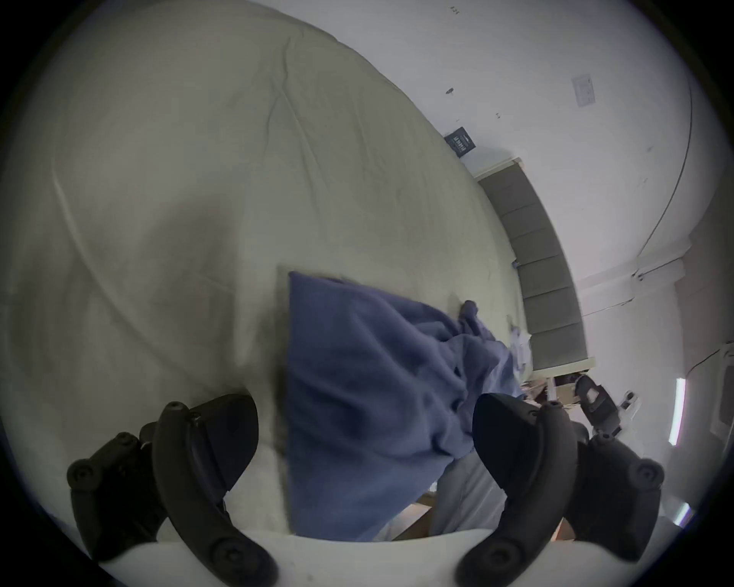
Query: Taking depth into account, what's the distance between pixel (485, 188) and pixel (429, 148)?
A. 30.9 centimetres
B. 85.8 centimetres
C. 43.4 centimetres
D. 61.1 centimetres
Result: B
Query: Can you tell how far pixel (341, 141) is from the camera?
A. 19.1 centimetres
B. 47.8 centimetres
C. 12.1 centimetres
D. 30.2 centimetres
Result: A
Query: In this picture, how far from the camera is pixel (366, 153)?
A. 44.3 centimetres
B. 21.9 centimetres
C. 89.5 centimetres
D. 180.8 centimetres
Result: B
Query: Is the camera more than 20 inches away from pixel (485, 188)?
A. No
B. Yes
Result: B
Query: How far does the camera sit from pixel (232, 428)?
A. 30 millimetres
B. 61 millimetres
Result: B
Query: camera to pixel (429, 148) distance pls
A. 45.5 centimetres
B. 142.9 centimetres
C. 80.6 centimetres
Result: A
